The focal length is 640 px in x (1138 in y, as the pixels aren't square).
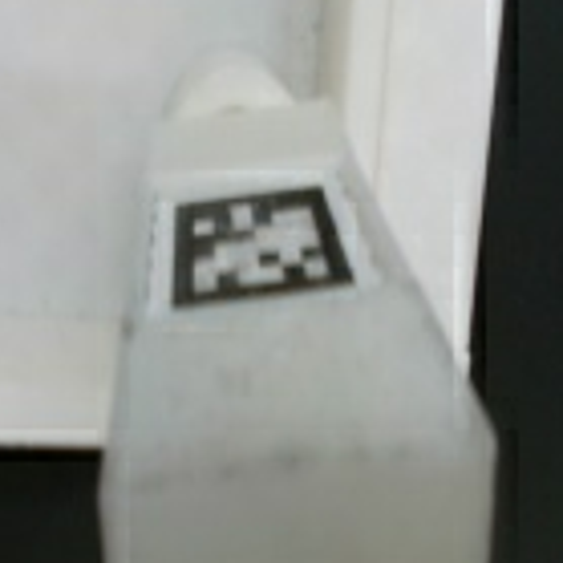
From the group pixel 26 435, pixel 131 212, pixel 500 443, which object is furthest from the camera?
pixel 500 443

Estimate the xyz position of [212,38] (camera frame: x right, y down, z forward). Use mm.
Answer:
(-15, -29, 138)

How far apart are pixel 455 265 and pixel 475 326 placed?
0.038 meters

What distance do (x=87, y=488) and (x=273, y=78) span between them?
0.235 ft

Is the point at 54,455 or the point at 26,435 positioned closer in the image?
the point at 26,435

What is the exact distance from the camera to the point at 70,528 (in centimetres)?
15.2

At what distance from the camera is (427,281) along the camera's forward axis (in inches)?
4.93

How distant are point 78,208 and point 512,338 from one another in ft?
0.343

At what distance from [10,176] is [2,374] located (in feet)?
0.090

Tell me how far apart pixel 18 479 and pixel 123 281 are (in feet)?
0.126

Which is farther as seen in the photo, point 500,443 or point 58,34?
point 500,443

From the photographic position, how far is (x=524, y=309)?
0.161 meters

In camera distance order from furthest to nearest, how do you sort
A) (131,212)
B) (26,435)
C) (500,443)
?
1. (500,443)
2. (131,212)
3. (26,435)

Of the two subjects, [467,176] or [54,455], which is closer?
[467,176]

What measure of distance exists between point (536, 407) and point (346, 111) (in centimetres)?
7.8

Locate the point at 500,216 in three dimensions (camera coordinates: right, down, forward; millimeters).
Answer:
(51, -8, 156)

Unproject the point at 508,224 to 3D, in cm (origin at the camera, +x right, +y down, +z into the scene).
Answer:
(5.3, -0.7, 15.7)

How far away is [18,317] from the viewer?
13.9 centimetres

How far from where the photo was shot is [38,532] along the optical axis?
5.95 inches

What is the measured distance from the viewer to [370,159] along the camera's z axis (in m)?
0.120

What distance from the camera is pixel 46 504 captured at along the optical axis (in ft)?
0.494

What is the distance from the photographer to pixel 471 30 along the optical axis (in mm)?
119

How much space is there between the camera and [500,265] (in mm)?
158
